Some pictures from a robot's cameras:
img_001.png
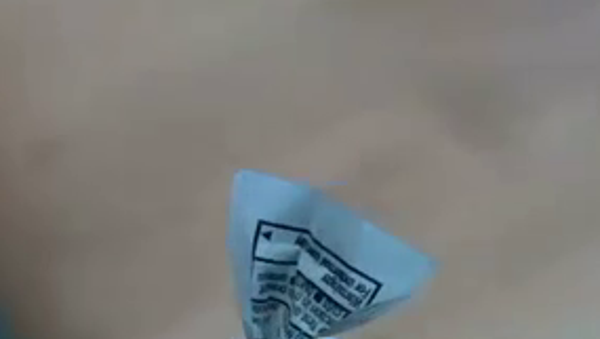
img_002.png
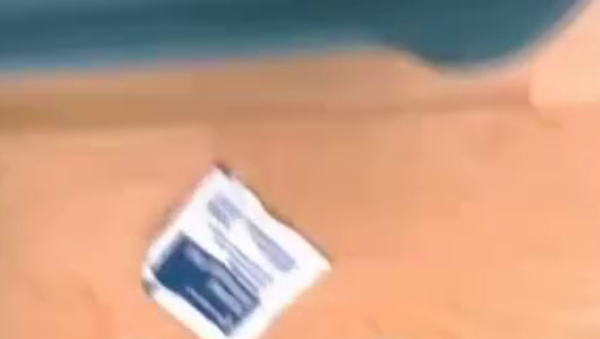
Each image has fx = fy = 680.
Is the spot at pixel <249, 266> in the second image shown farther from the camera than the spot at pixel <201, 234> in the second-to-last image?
no

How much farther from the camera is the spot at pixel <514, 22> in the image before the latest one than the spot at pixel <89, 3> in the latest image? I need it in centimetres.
8.4 cm

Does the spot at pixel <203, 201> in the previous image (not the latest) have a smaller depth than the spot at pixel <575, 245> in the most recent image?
no

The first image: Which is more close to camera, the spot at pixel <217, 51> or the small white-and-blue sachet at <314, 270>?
the small white-and-blue sachet at <314, 270>

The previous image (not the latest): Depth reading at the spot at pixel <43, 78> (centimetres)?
24.1 cm

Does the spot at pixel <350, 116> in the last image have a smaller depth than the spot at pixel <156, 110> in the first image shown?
yes

